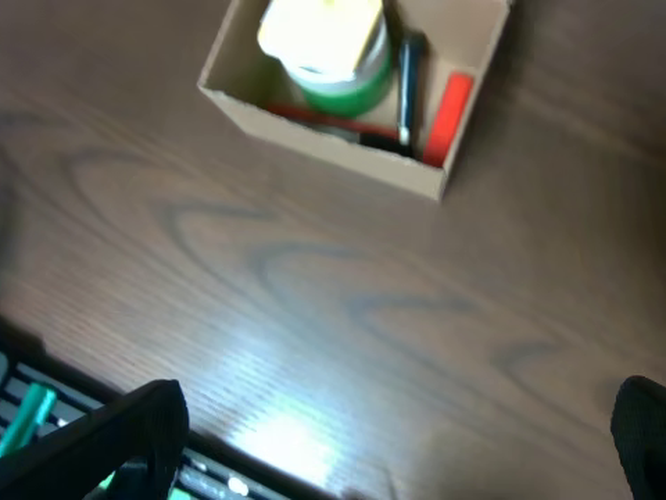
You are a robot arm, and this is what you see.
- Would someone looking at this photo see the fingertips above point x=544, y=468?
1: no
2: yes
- 2
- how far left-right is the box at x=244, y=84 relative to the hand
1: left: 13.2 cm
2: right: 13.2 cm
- 1
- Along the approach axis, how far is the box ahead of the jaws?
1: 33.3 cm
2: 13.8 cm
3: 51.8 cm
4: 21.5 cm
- 1
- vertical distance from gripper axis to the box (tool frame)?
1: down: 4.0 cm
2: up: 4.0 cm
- 2
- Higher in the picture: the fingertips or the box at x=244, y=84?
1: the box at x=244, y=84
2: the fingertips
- 1
